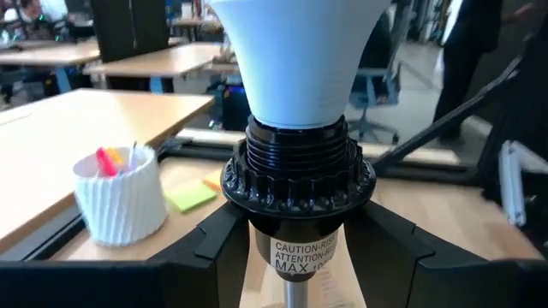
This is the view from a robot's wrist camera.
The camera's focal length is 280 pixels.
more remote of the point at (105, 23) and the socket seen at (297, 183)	the point at (105, 23)
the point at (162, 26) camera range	290cm
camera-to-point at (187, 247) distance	6cm
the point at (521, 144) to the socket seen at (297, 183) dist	64cm
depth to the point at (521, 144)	52cm
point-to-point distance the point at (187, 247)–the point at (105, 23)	274cm
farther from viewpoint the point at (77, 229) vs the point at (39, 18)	the point at (39, 18)
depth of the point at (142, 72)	203cm
